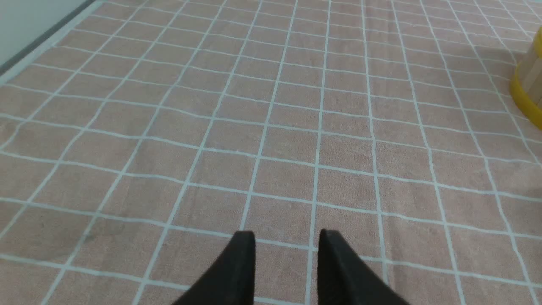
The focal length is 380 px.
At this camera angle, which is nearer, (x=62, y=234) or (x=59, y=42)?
(x=62, y=234)

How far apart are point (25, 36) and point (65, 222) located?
0.254m

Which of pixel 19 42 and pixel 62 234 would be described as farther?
pixel 19 42

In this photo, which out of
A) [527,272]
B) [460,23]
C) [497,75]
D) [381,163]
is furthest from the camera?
[460,23]

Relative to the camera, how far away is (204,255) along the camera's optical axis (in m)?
0.239

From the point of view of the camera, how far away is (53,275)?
22.0 centimetres

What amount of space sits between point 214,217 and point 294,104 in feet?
0.498

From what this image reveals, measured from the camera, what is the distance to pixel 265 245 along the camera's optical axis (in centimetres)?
24.8

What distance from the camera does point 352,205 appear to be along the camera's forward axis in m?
0.281

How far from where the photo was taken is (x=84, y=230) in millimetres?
243

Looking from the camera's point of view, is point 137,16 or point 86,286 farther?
point 137,16

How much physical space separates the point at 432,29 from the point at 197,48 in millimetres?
322

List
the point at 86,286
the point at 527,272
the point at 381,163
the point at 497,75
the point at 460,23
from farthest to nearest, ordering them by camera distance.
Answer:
the point at 460,23
the point at 497,75
the point at 381,163
the point at 527,272
the point at 86,286

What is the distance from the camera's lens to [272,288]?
227 mm

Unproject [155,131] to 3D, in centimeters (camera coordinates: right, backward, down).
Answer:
(-9.8, -31.8, -2.2)

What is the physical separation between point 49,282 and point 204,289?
18.1 cm

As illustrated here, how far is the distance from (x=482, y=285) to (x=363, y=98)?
0.665 ft

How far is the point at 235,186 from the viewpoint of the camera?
28.3cm

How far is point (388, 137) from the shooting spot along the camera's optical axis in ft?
1.123

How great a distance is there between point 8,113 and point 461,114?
40.8 centimetres

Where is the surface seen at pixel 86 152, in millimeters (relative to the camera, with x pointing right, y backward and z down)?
(-142, -292, -4)

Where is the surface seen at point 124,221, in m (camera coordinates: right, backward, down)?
(-0.097, -0.251, 0.042)

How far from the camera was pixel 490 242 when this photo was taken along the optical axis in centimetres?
26.8
